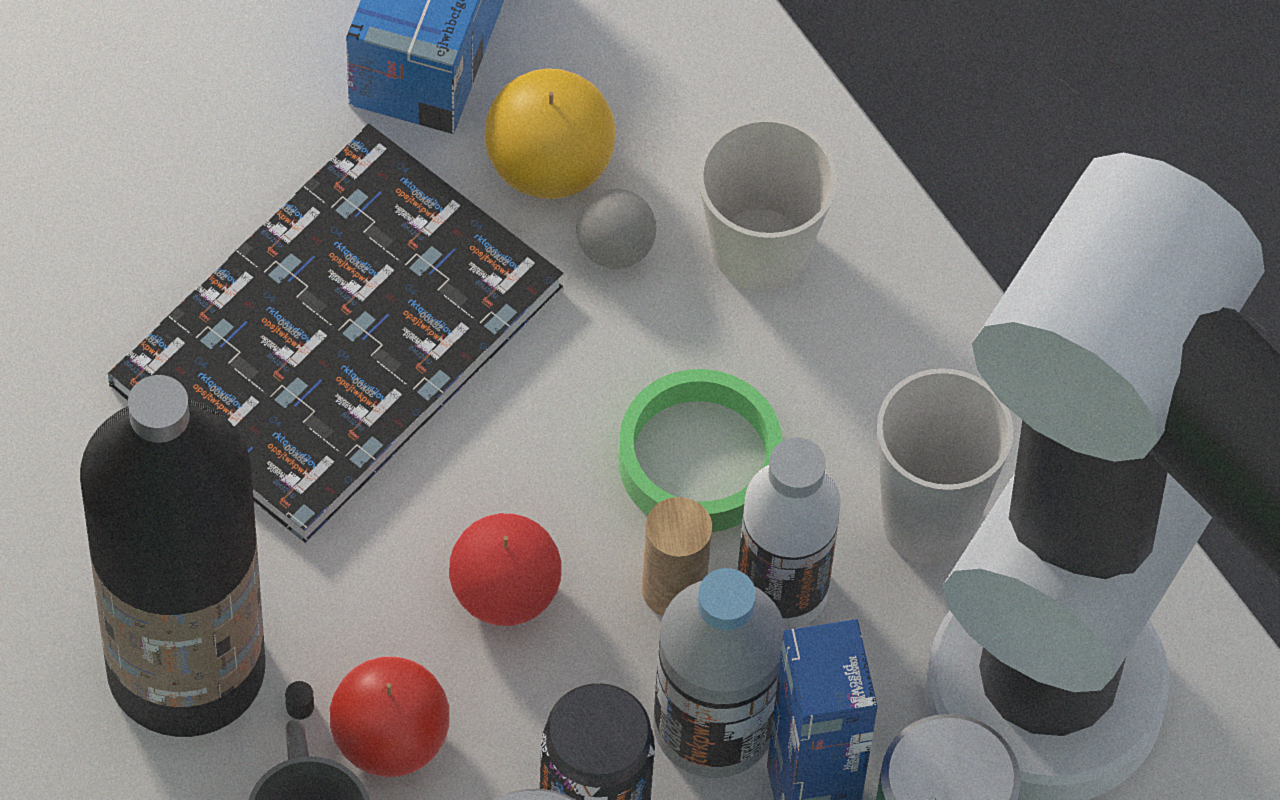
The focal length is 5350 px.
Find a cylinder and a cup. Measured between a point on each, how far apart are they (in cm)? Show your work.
Cylinder: pixel (674, 550), depth ~ 290.8 cm
Cup: pixel (939, 461), depth ~ 299.5 cm
Gap across the image ~ 15.6 cm
Depth gap = 299.5 - 290.8 = 8.7 cm
Straight-line distance = sqrt(gap across the image**2 + depth gap**2) = sqrt(15.6**2 + 8.7**2) = 17.9 cm
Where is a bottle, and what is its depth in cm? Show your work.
Location: (174, 561)
Opposite edges: (92, 566), (256, 545)
Size in the image = sqrt((256 - 92)**2 + (566 - 545)**2) = 165 px
Physical size ~ 8.6 cm
Distance from the camera = focal length * physical size / size in the image = 5350 * 8.6 / 165 = 278.8 cm
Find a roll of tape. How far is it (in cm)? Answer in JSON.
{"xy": [684, 392], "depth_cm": 302.7}
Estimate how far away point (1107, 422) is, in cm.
254.8
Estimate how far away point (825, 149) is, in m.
3.023
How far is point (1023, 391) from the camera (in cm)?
256.9
